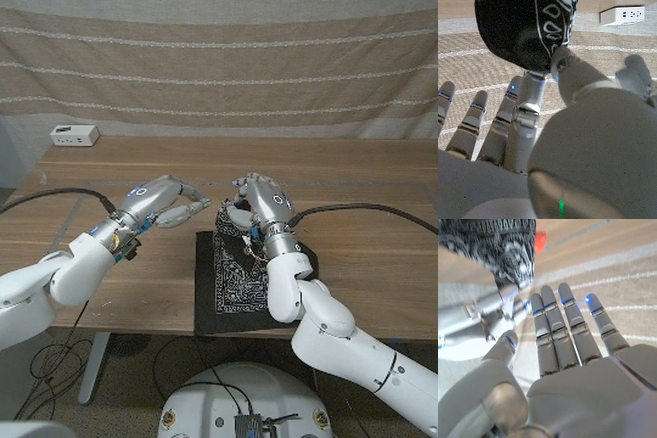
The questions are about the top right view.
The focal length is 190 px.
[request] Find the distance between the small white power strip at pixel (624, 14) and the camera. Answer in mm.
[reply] That's 735 mm.
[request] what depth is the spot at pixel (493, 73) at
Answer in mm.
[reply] 594 mm, roughly.
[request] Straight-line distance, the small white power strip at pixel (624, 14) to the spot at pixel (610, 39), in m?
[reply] Just about 0.096 m.
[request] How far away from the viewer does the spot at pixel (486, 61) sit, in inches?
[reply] About 22.7 in from the camera.
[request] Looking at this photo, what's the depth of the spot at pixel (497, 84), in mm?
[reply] 605 mm, roughly.
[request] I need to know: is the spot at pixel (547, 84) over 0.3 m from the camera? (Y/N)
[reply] Y
